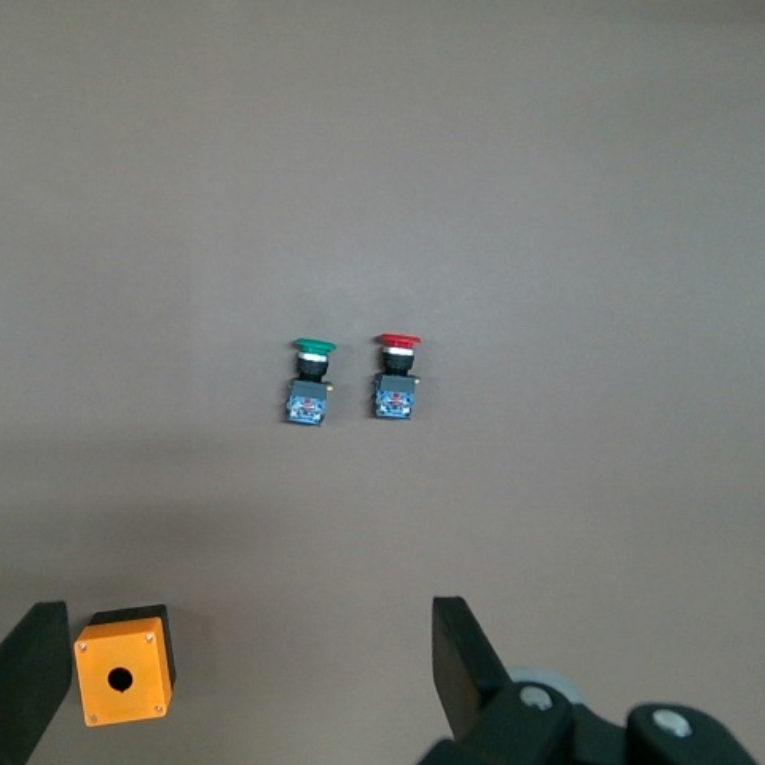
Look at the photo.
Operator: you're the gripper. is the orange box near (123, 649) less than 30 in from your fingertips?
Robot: Yes
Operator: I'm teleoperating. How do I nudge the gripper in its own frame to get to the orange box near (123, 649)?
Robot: 5.4 in to the left, 8.6 in down and 14.2 in forward
